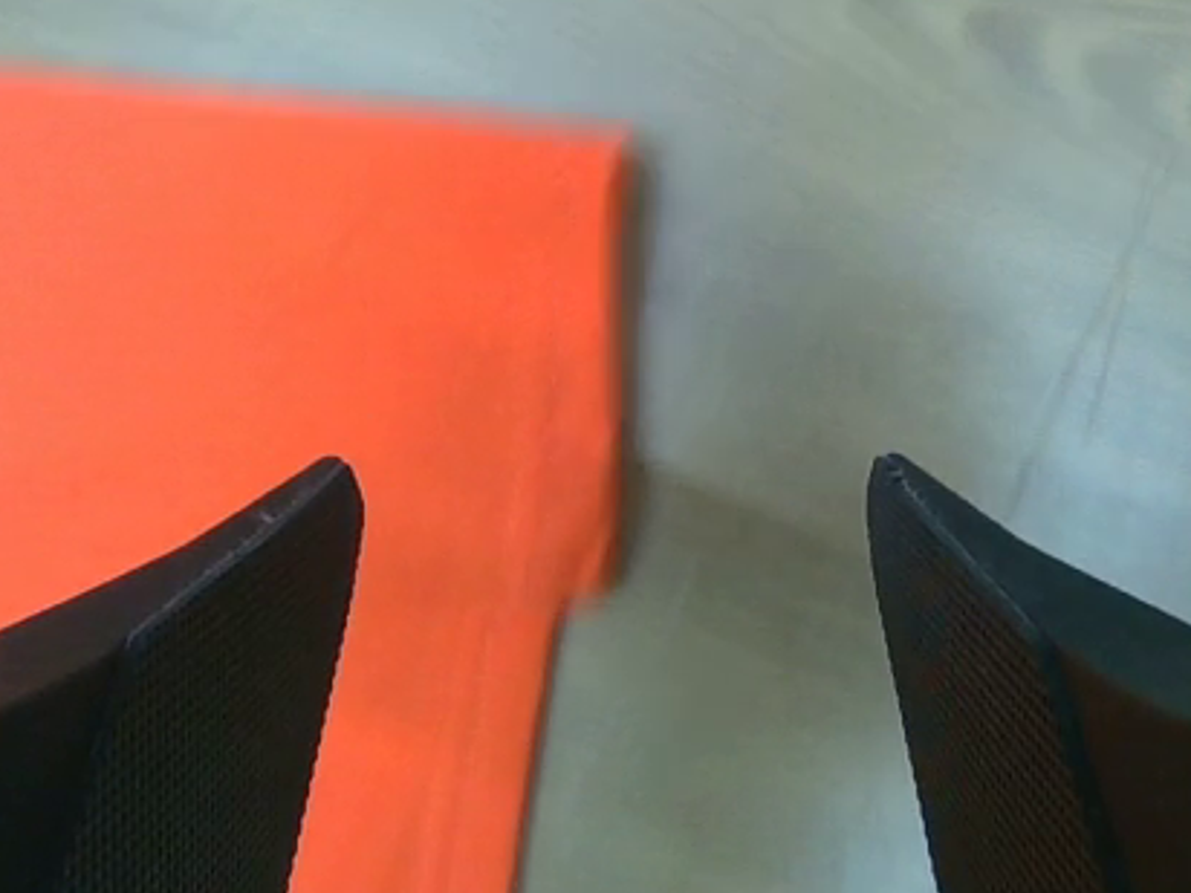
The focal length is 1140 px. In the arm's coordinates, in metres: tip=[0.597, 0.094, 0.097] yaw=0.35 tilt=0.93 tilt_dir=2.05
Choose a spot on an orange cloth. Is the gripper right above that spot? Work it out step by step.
Orange cloth: pixel (44, 319)
Where the gripper would land: (674, 455)
Error right in the image ~ -0.129 m
Error up in the image ~ 0.028 m
Image right, in the arm's axes = (cos(yaw), sin(yaw)) = (cos(0.35), sin(0.35)) = (0.939, 0.343)
Image up, in the arm's axes = (-sin(yaw), cos(yaw)) = (-0.343, 0.939)
Move = error right * image right + error up * image up = -0.129 * (0.939, 0.343) + 0.028 * (-0.343, 0.939) = (-0.131, -0.018) m
Target = tip + move = (0.597, 0.094) + (-0.131, -0.018) = (0.466, 0.076) m
Distance to move = sqrt((-0.131)**2 + (-0.018)**2) = 0.132 m
Lined up (within 0.02 m)? 0.132 >= 0.02, so no
